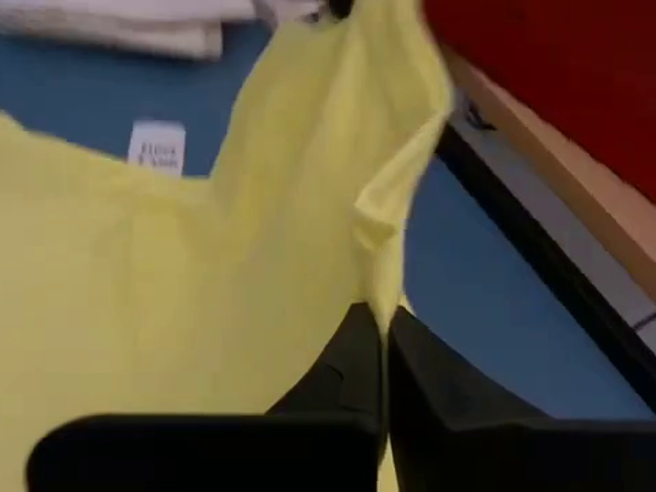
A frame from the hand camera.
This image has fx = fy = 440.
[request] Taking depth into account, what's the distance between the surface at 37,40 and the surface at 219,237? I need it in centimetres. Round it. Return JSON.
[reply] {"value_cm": 24}
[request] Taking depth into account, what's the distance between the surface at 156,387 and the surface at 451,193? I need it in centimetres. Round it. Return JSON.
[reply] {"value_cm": 29}
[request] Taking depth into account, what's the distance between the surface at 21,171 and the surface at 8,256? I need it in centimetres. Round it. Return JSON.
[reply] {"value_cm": 6}
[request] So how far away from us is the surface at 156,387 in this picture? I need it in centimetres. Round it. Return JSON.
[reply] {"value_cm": 22}
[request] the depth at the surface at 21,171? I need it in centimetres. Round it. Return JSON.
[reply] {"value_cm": 26}
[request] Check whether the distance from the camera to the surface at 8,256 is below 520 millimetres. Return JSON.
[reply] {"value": true}
